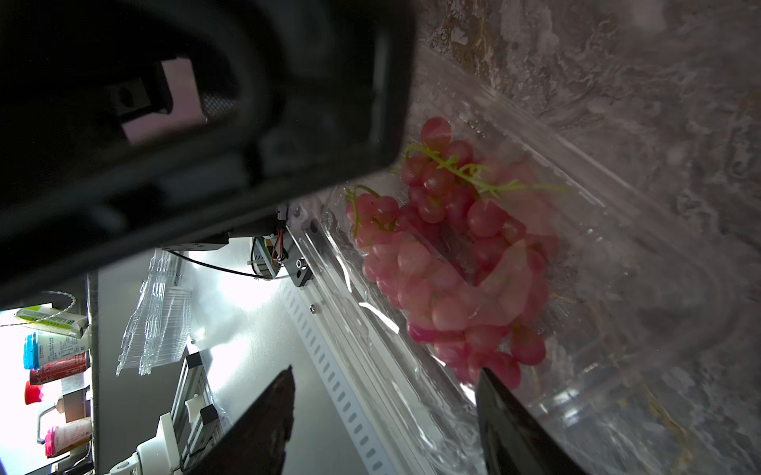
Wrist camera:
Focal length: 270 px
- Looking at this frame, should the TCP go left to align with the container at (640,292)?
- nope
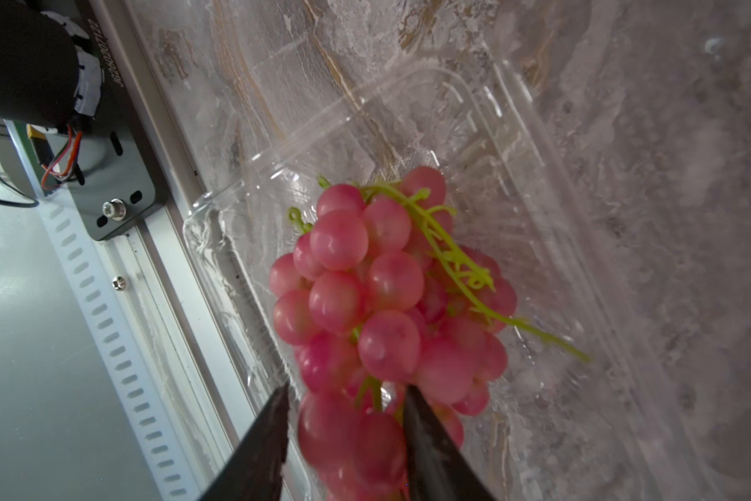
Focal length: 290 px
- Looking at this frame, should the TCP go left to align with the container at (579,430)?
- nope
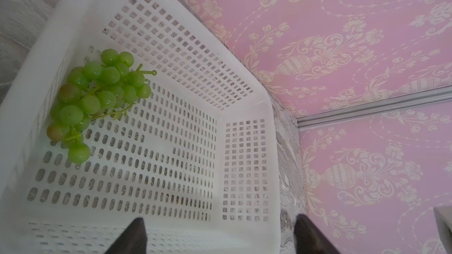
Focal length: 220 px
- Looking at this frame, should the TCP go left to align with the white basket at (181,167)?
- yep
